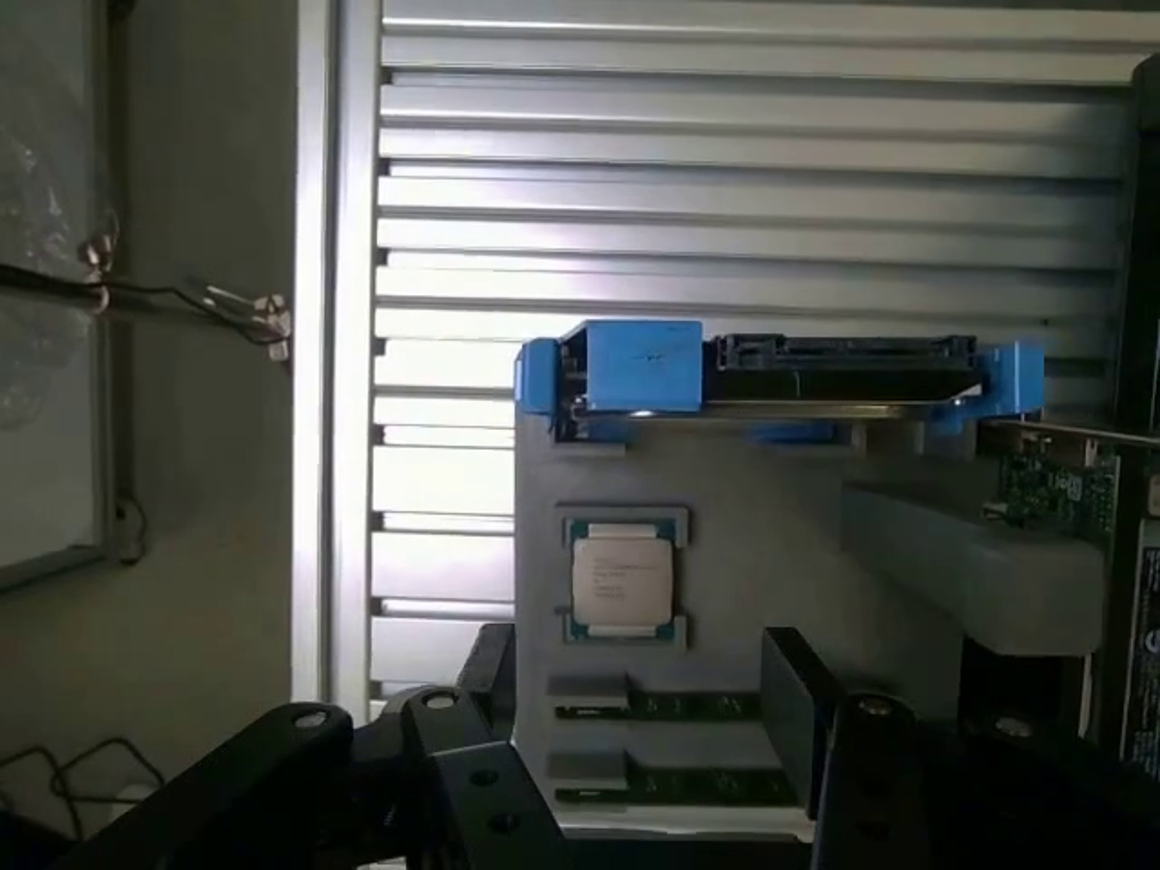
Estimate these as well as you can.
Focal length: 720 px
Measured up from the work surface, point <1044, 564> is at 14.4 centimeters.
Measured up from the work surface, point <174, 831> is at 25.4 centimeters.
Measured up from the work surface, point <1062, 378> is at 0.0 centimeters.
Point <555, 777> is 2.4 centimeters above the work surface.
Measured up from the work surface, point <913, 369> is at 15.5 centimeters.
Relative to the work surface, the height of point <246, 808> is 24.7 centimeters.
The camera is 32.2 centimeters above the work surface.
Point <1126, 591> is 1.8 centimeters above the work surface.
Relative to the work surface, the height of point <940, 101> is 0.0 centimeters.
